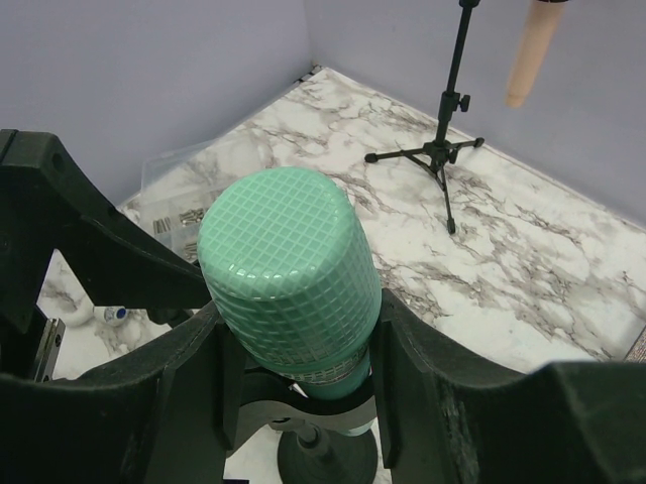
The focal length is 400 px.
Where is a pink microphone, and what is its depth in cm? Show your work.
Position in the image: (530, 50)
Opposite edges: (519, 48), (544, 55)
Size in pixels = √((544 − 519)² + (55 − 48)²) = 26 px
Real size ≈ 3.0 cm
Depth = focal length × real size / size in pixels = 400 × 3.0 / 26 = 46.2 cm
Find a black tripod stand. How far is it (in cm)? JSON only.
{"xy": [449, 151], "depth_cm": 58.2}
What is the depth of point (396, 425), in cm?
9.0
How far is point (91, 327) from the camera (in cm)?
55.0
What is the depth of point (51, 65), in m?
0.52
